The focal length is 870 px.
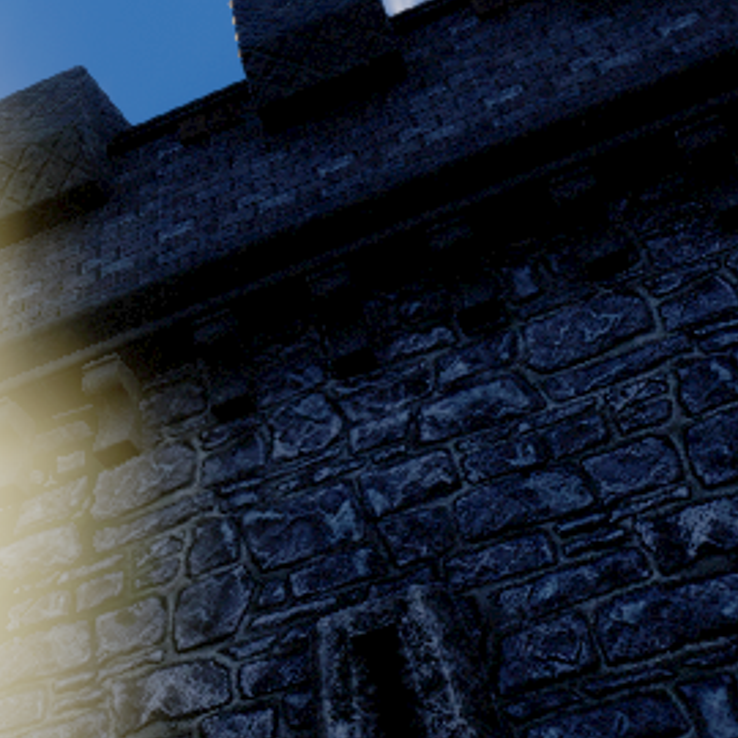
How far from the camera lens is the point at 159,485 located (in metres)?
6.67

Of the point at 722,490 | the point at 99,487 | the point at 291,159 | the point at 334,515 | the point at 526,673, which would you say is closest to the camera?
the point at 526,673

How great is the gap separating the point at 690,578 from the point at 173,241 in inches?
205

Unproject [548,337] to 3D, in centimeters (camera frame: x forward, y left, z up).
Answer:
(636, -130, 18)

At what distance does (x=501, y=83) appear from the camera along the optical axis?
783 cm

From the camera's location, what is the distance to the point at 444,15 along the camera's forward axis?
891 cm

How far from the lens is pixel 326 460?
6.27m

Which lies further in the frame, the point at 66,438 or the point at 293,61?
the point at 293,61

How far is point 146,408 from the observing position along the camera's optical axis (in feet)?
24.0

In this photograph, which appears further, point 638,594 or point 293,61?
point 293,61

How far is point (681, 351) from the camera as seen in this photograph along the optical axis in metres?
5.87

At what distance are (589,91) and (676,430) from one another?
317 centimetres

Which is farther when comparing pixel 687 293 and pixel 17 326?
pixel 17 326

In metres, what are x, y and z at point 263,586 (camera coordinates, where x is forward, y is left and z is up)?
(5.71, 0.70, -1.47)

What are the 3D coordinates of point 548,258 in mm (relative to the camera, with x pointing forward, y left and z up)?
(6920, -1393, 800)

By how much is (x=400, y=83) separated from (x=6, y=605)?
18.2ft

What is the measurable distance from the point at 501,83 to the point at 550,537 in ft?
14.0

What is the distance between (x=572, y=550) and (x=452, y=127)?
3.99 m

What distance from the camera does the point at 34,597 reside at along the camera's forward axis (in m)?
6.33

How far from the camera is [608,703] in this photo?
174 inches

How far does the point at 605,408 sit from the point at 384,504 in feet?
5.27

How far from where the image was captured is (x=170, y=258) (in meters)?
7.75

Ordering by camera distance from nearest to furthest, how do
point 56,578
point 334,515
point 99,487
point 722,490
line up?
point 722,490
point 334,515
point 56,578
point 99,487
